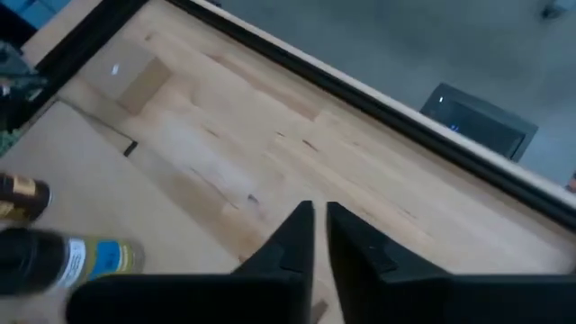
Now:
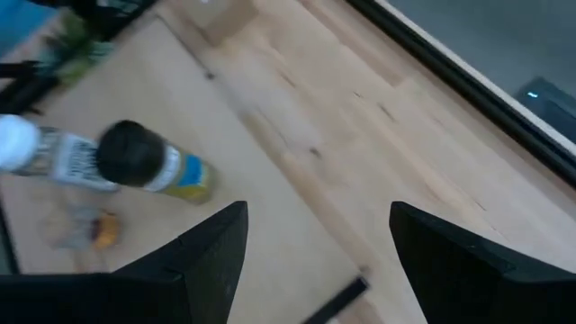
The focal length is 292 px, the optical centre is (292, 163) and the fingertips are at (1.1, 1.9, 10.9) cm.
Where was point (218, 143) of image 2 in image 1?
[139, 218]
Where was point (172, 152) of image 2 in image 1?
[74, 246]
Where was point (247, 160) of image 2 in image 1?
[171, 229]
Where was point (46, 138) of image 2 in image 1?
out of view
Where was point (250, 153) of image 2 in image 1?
[174, 221]
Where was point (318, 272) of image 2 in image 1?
out of view
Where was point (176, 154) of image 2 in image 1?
[79, 247]
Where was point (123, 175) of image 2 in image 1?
[16, 286]
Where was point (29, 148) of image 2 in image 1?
out of view
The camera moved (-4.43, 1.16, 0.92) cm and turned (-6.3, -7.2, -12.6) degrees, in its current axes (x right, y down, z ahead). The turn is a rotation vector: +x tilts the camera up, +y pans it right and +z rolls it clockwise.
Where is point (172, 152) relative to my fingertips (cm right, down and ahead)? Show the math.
In image 1: (74, 246)
Lens distortion: small
Without the rotation = (74, 246) rotated by (6.3, 7.2, 12.6) degrees = (121, 167)
Parallax in x = 121 - 172 = -51 px
Pixels from centre = 121 - 292 = -171 px
Depth = (focal length * move right - pixels from centre * move ahead) / parallax = (292 * (-4.43) - (-171) * 0.92) / (-51) = (-1293.56 - (-157.32)) / (-51) = -1136.24 / (-51) = 22.3 cm
Right of the camera = (x - centre x) * depth / focal length = (172 - 292) * 22.3 / 292 = -9.2 cm
Down from the camera = (y - centre y) * depth / focal length = (152 - 163) * 22.3 / 292 = -0.8 cm
Offset = (right, down, depth) - fingertips = (-9.2, -0.8, 22.3) - (1.1, 1.9, 10.9) = (-10.3, -2.7, 11.4) cm
If I closed now, would that point be between the fingertips? no
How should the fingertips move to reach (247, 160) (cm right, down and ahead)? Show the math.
In image 1: (171, 229)
Lens distortion: small
Without the rotation = (171, 229) rotated by (6.3, 7.2, 12.6) degrees = (206, 172)
Parallax in x = 206 - 247 = -41 px
Pixels from centre = 206 - 292 = -86 px
Depth = (focal length * move right - pixels from centre * move ahead) / parallax = (292 * (-4.43) - (-86) * 0.92) / (-41) = (-1293.56 - (-79.12)) / (-41) = -1214.44 / (-41) = 29.6 cm
Right of the camera = (x - centre x) * depth / focal length = (247 - 292) * 29.6 / 292 = -4.6 cm
Down from the camera = (y - centre y) * depth / focal length = (160 - 163) * 29.6 / 292 = -0.3 cm
Offset = (right, down, depth) - fingertips = (-4.6, -0.3, 29.6) - (1.1, 1.9, 10.9) = (-5.7, -2.2, 18.7) cm
If I closed now, would that point be between the fingertips? no
